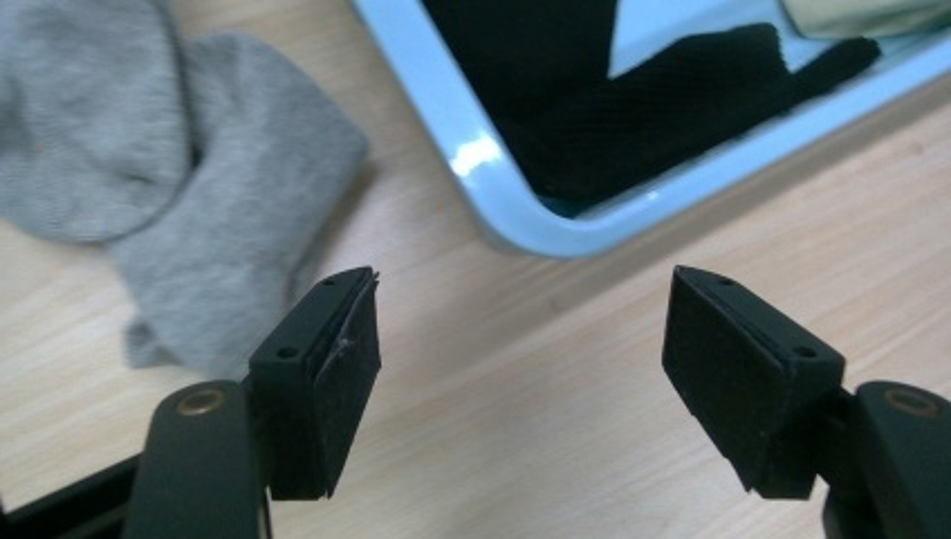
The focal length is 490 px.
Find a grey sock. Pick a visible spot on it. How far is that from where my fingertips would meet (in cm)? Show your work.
Where the fingertips would meet: pixel (517, 302), depth ≈ 11.4 cm
Grey sock: pixel (216, 263), depth ≈ 12.8 cm
Ahead = object depth - fingertip depth = 12.8 - 11.4 = 1.4 cm
Right of the fingertips ≈ -7.8 cm
Down from the fingertips ≈ -0.9 cm
Total distance = sqrt(ahead^2 + right^2 + down^2) = sqrt(1.4^2 + (-7.8)^2 + (-0.9)^2) = 8.0 cm
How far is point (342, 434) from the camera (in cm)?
7.8
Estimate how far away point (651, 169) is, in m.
0.15
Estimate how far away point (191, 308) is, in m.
0.13
